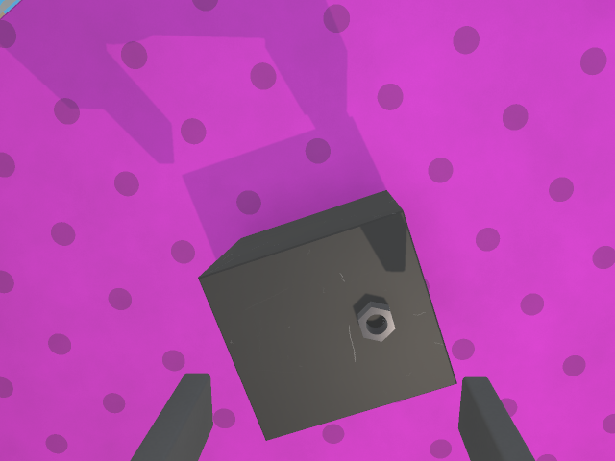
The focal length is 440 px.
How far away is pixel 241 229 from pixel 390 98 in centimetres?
13.3

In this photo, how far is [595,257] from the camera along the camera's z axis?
0.964 ft

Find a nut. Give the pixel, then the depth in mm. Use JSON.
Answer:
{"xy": [380, 330], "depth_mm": 216}

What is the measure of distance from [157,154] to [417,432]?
276mm

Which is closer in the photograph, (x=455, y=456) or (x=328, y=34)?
(x=328, y=34)

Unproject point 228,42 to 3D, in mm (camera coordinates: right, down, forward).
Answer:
(-50, -120, 288)

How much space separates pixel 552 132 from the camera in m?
0.28

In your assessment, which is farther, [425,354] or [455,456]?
[455,456]

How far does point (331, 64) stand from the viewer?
11.23 inches

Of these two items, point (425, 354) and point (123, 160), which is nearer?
point (425, 354)

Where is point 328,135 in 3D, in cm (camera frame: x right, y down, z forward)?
(1.4, -6.3, 29.4)

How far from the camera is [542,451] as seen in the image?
0.33m

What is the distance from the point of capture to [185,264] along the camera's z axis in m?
0.32

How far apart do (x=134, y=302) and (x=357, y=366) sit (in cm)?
18.3

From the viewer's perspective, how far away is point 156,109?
0.30m

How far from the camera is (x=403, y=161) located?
29.3 centimetres

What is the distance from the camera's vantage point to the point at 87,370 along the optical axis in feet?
1.13

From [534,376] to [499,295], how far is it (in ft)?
0.23

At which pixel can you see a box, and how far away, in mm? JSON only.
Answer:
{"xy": [312, 311], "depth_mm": 222}
